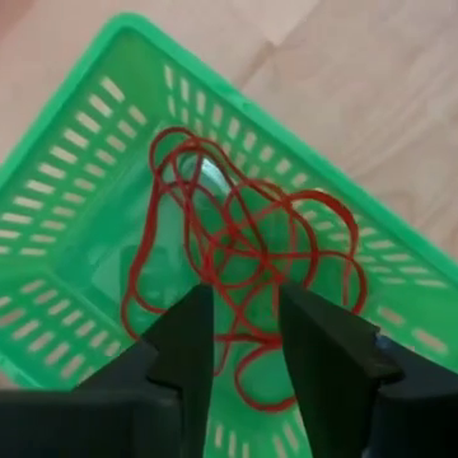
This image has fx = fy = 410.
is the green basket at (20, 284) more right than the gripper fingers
no
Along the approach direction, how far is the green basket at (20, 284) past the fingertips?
4.4 centimetres
